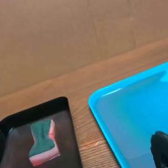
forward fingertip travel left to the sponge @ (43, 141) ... 14.8 cm
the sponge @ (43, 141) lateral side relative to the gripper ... Left
